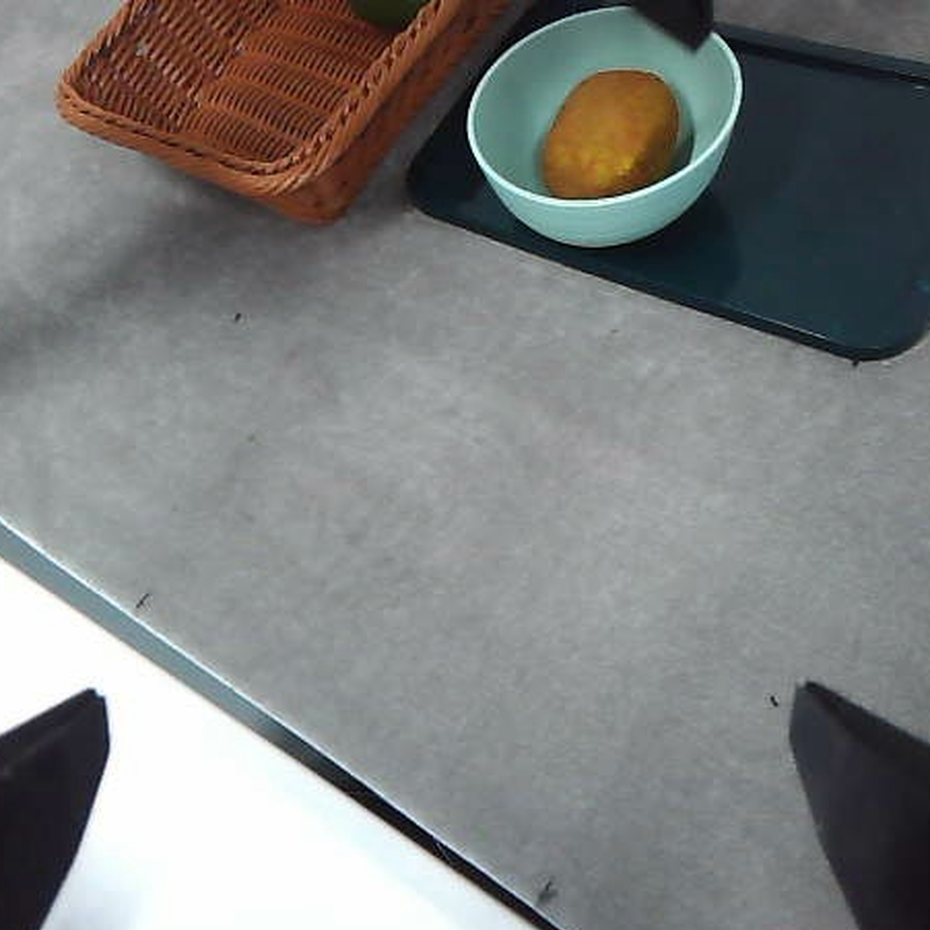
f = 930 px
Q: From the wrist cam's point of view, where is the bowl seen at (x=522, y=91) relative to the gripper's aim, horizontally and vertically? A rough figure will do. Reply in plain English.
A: 0.04 metres to the right and 0.09 metres up should do it.
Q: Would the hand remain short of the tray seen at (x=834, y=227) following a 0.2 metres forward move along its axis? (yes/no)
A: yes
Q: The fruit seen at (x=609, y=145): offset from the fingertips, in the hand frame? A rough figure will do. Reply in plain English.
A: It needs 0.07 metres to the right, 0.07 metres up and 0.34 metres forward.
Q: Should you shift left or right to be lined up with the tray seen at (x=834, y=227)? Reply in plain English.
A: Going by the photo, right.
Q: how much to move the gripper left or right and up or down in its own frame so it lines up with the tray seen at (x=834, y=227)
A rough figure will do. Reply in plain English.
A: To line the gripper up with the tray seen at (x=834, y=227) in its own frame, it should move 0.17 metres to the right and 0.03 metres up.
